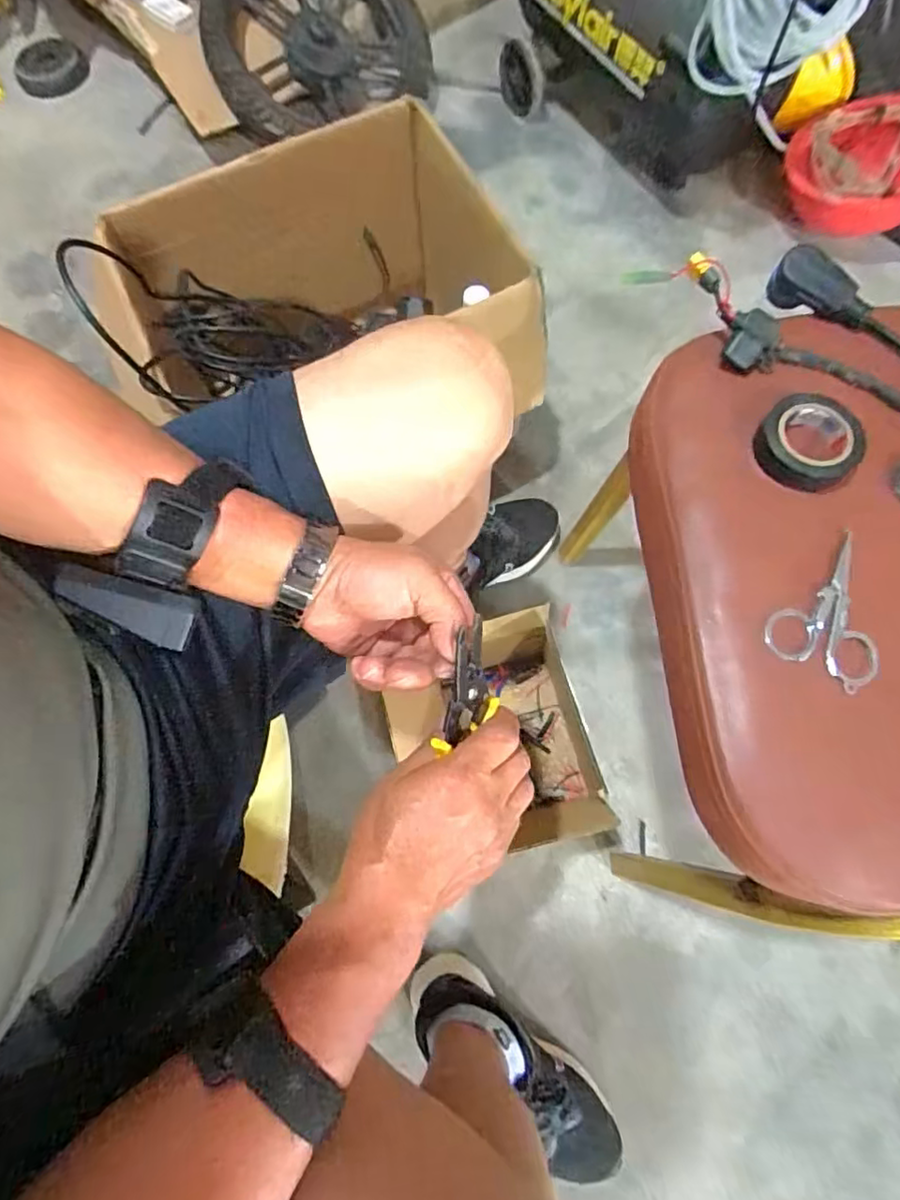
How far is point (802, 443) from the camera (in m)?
0.366
